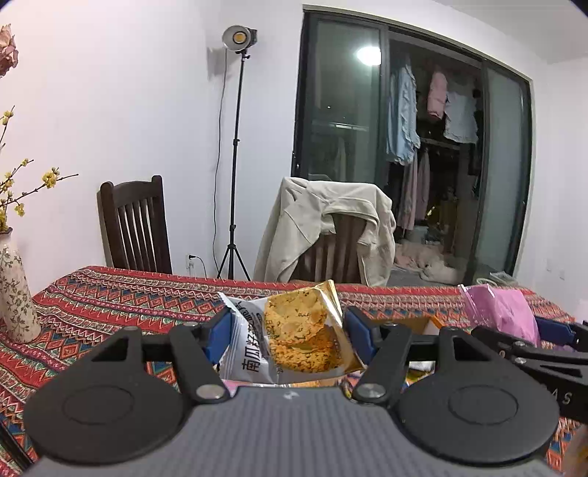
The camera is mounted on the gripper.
If I'm looking through this camera, how far away is the beige jacket @ column 331, row 223?
1: 214 centimeters
2: 115 centimeters
2
What depth would a depth sensor at the camera report for the red patterned cloth @ column 110, row 294?
1: 50 centimeters
2: 106 centimeters
3: 11 centimeters
4: 23 centimeters
1
Not the pixel distance, the real one: how far is the red patterned cloth @ column 110, row 294 from the beige jacket @ column 331, row 223?
1: 88 centimeters
2: 192 centimeters
3: 417 centimeters
4: 41 centimeters
1
depth check: the orange cardboard box @ column 423, row 325 vs the pink packet @ column 500, row 312, which is farther
1: the pink packet
2: the orange cardboard box
2
